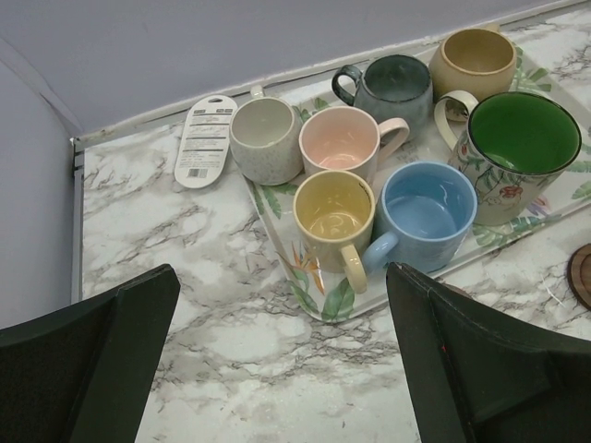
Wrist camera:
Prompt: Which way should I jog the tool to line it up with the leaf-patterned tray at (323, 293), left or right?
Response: right

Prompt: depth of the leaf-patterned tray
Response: 16.4 in

